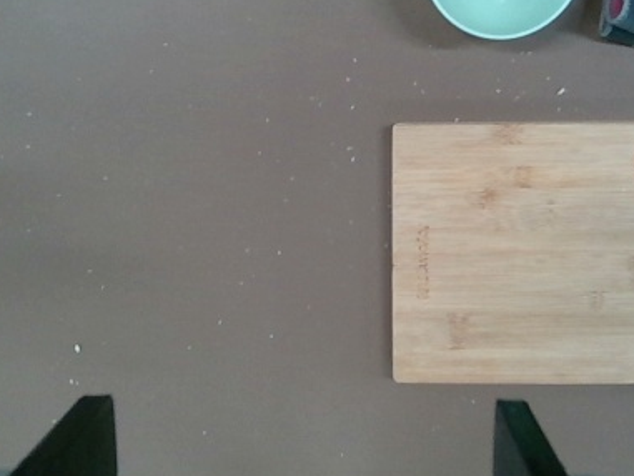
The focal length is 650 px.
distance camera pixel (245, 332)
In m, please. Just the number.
0.618

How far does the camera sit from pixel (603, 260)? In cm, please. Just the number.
54.6

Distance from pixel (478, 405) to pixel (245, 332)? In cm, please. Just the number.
23.1

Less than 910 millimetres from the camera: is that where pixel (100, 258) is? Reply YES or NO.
YES

